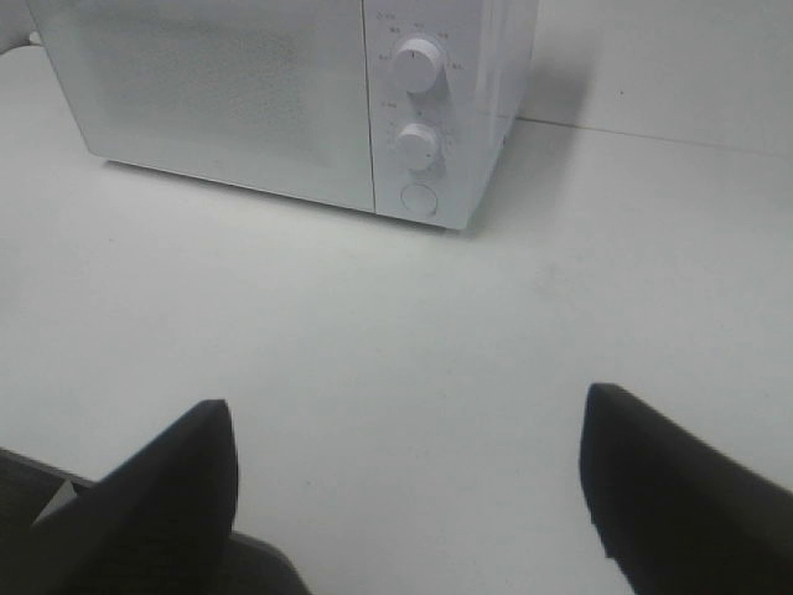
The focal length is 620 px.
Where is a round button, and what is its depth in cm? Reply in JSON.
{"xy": [419, 198], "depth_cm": 57.7}
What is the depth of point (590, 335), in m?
0.517
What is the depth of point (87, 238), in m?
0.593
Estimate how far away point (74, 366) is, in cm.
48.8
